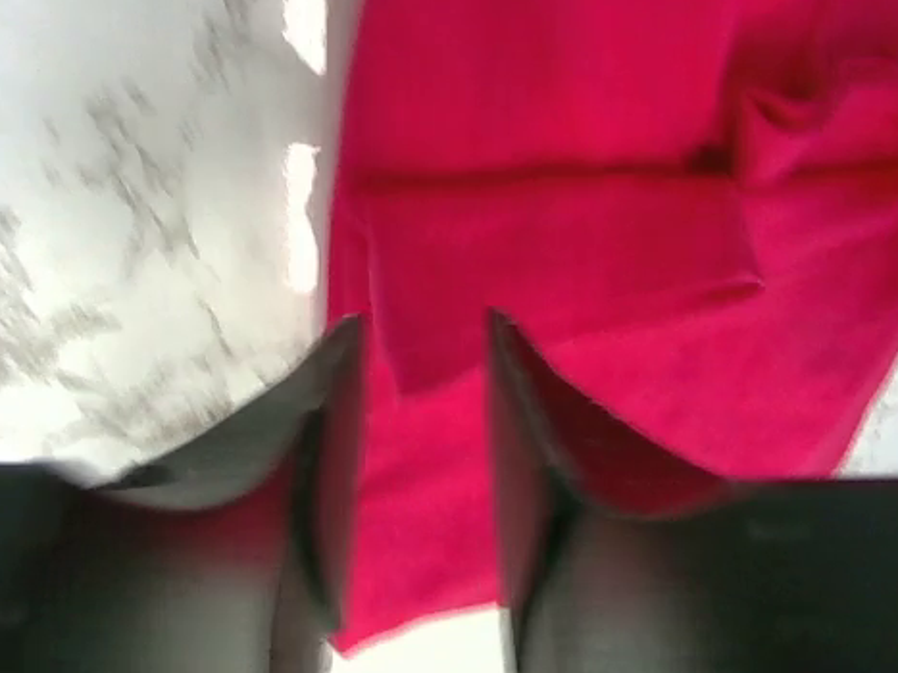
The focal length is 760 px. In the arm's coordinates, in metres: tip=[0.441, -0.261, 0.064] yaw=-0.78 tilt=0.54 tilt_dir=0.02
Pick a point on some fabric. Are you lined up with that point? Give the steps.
Fabric: pixel (691, 12)
Spot straight below the gripper: (379, 264)
Offset right in the picture: about 0.082 m
Offset up in the picture: about 0.047 m
Picture right, in the arm's axes = (cos(yaw), sin(yaw)) = (cos(-0.78), sin(-0.78)) = (0.711, -0.703)
Picture up, in the arm's axes = (-sin(yaw), cos(yaw)) = (0.703, 0.711)
Move = offset right * picture right + offset up * picture up = 0.082 * (0.711, -0.703) + 0.047 * (0.703, 0.711) = (0.091, -0.024) m
Goal = tip + move = (0.441, -0.261) + (0.091, -0.024) = (0.532, -0.285) m
Distance to move = sqrt(0.091^2 + (-0.024)^2) = 0.094 m
Lined up (within 0.02 m)? 0.094 >= 0.02, so no
